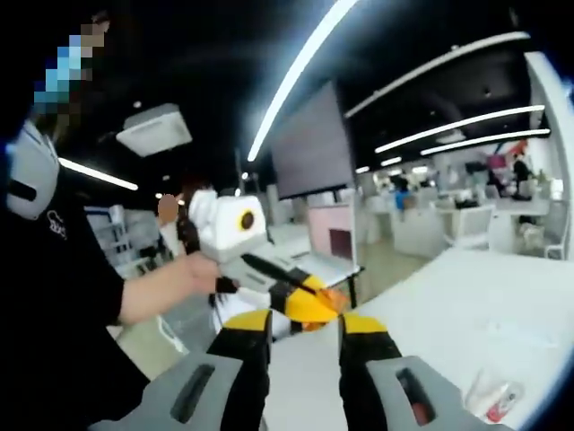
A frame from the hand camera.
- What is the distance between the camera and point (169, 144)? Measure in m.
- 2.23 m
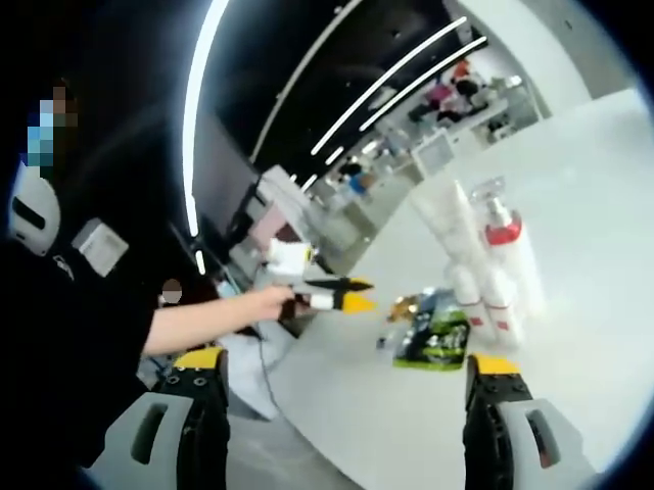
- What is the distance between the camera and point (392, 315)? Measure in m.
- 0.40 m
